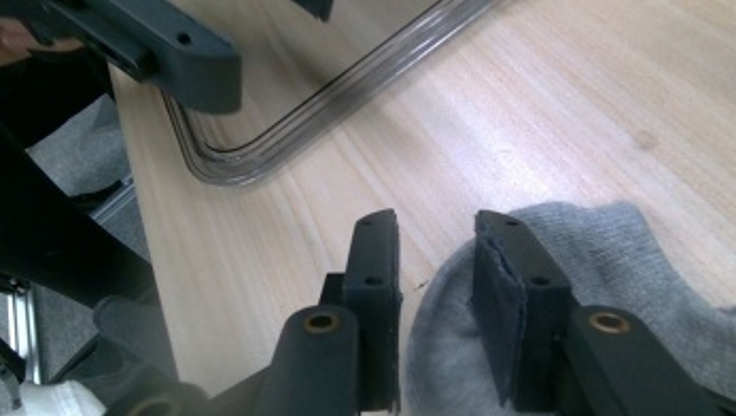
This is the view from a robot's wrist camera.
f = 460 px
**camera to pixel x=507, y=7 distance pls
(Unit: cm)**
15.8 centimetres.

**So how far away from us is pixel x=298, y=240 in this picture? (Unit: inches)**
5.9 inches.

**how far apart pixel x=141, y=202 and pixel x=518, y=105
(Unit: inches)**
5.9 inches.

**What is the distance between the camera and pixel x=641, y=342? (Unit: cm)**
6.0 centimetres.

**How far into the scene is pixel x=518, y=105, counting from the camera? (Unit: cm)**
13.9 centimetres.

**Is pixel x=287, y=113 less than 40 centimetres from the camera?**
Yes.

